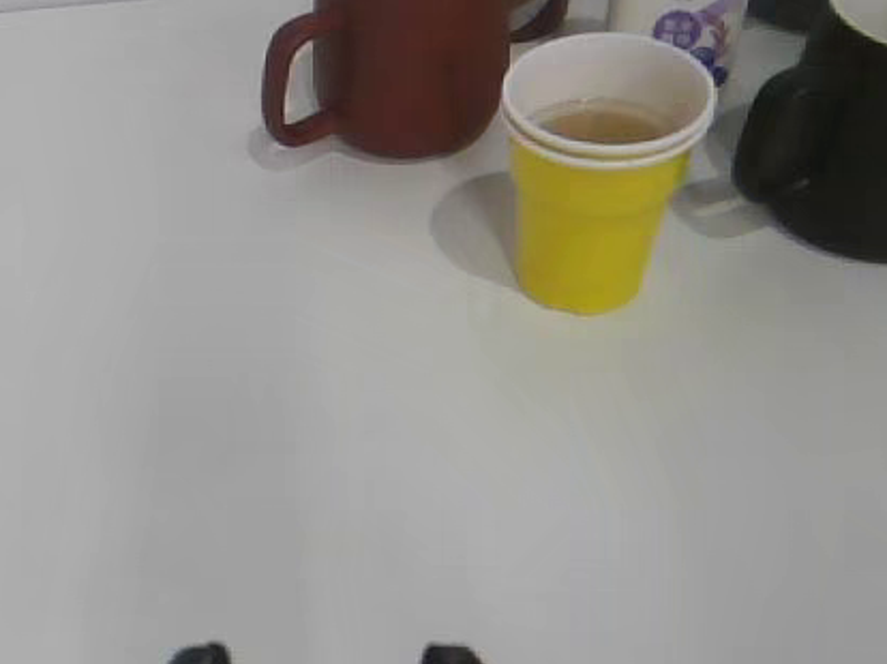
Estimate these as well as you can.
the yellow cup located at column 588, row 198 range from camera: 14.2 inches
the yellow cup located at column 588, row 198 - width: 2.3 inches
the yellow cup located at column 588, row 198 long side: 3.9 inches
